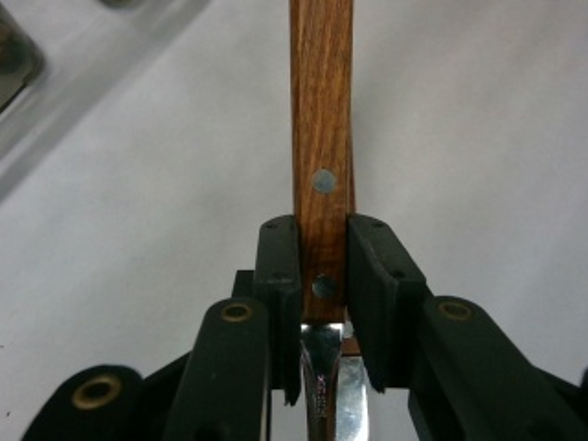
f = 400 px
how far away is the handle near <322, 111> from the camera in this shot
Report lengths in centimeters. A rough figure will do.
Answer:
8 centimeters
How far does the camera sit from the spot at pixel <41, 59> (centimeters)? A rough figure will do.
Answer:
15 centimeters
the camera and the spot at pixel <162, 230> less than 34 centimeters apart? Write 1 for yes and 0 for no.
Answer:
1
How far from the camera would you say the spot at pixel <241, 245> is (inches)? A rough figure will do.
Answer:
6 inches
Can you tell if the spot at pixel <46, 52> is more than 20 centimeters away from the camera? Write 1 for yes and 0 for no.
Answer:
0
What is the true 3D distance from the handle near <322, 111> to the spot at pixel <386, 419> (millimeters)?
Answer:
107 millimeters
